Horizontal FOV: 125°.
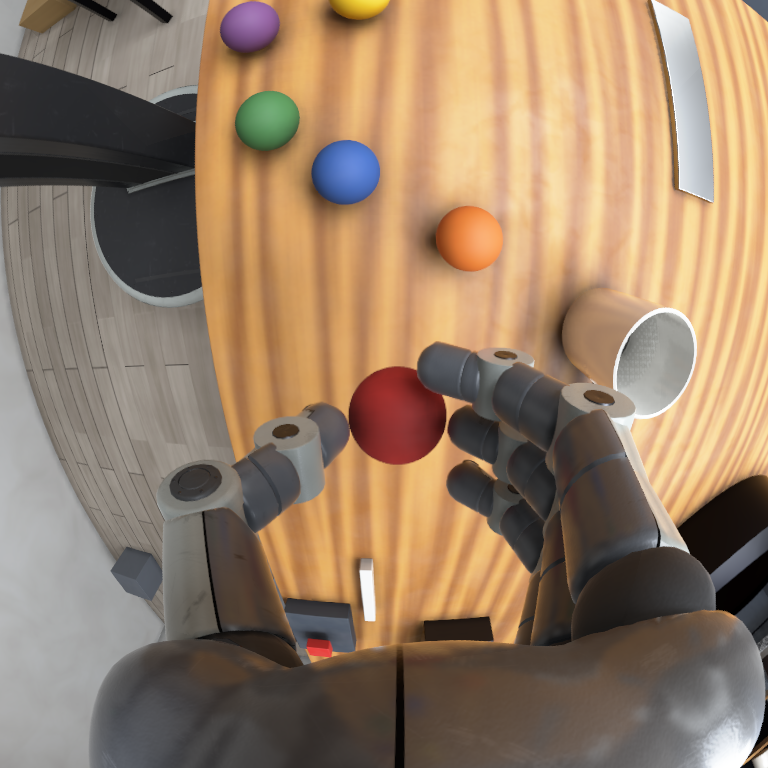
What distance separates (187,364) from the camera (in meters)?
1.126

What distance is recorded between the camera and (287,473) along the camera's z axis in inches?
4.54

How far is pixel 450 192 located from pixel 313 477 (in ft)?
0.772

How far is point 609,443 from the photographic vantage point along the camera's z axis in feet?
0.211

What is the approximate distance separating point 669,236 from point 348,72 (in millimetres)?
329

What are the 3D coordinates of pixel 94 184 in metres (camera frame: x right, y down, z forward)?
(-0.640, -0.441, 0.501)

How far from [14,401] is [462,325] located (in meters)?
2.106

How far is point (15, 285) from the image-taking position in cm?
98.3

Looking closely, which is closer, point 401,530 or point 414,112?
point 414,112

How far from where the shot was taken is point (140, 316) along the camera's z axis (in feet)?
3.463

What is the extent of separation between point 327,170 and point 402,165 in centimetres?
7.1

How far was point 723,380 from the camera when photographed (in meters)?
0.299

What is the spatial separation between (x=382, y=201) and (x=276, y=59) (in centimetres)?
16.8

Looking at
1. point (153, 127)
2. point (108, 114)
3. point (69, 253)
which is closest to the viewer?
point (108, 114)

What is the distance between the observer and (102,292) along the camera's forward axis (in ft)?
3.334

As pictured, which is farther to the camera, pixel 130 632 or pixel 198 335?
pixel 130 632

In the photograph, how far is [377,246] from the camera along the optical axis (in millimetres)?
267

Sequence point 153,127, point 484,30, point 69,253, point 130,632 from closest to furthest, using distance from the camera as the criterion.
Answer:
1. point 484,30
2. point 153,127
3. point 69,253
4. point 130,632

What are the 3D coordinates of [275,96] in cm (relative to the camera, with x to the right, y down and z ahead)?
(-7.7, -20.3, 18.2)

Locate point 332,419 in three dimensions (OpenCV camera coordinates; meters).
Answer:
(-0.021, 0.015, 0.145)

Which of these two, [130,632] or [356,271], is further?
[130,632]

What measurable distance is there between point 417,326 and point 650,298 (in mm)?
238

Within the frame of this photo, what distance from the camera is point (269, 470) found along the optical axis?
0.364 ft
